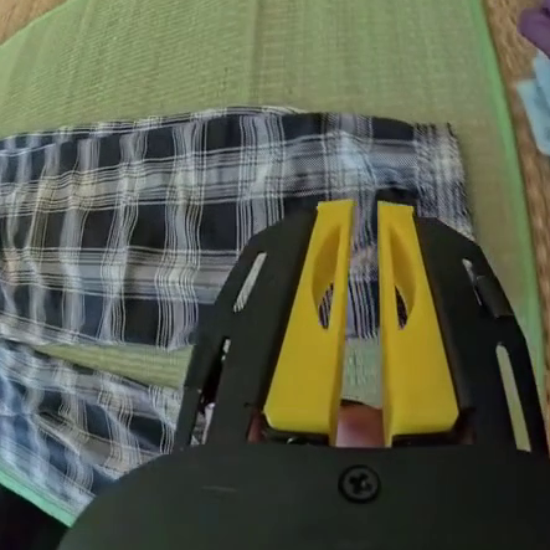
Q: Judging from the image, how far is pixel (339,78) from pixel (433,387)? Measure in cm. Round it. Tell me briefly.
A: It comes to 23 cm.
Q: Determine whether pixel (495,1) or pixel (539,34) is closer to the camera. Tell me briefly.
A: Pixel (539,34) sits closer.
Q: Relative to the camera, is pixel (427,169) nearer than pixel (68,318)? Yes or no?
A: yes
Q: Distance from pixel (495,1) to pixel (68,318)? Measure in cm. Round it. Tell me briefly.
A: My estimate is 47 cm.
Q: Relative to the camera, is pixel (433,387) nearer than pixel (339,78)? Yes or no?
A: yes
